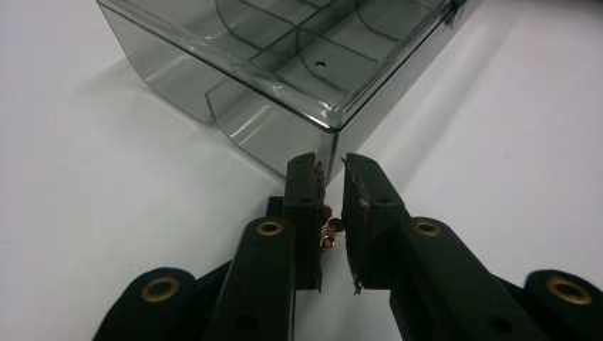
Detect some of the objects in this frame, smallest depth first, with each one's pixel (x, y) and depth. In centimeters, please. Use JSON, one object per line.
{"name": "small copper metal part", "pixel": [571, 291], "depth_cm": 6.6}
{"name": "small copper metal part", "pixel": [155, 290], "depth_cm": 6.9}
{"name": "clear plastic tray", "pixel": [198, 37], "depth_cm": 11.1}
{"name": "small copper metal part", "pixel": [334, 226], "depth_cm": 12.1}

